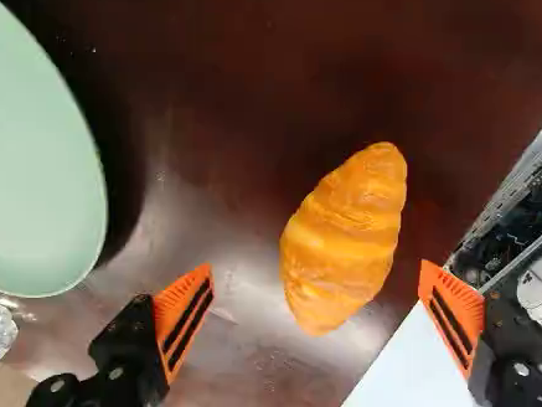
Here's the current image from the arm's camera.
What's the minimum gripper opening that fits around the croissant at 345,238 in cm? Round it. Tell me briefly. 7 centimeters
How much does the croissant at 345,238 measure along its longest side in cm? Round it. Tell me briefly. Maybe 11 centimeters.
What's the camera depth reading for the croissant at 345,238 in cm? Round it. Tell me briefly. Depth: 16 centimeters.
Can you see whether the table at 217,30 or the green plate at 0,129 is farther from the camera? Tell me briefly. The green plate, I'd say.
